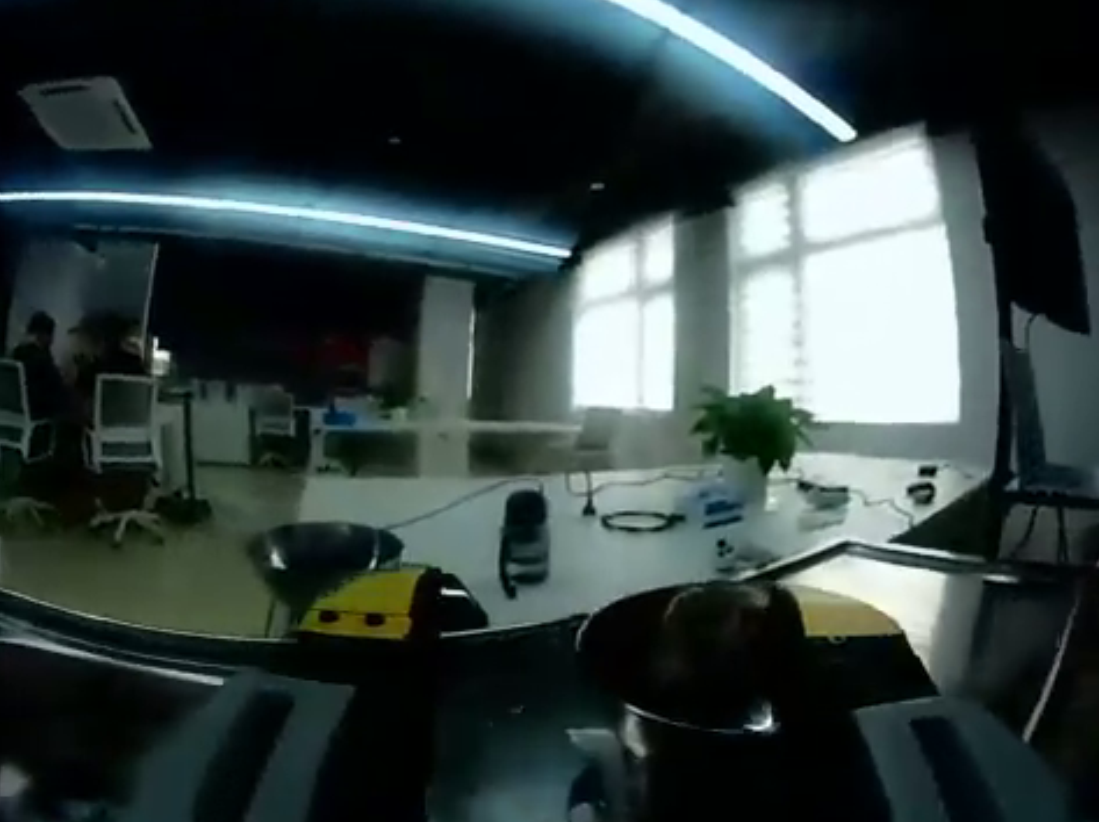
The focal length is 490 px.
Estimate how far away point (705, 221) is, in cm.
408.9
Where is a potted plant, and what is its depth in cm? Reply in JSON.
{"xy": [751, 428], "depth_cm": 136.3}
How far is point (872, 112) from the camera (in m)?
2.771
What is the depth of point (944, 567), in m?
0.540
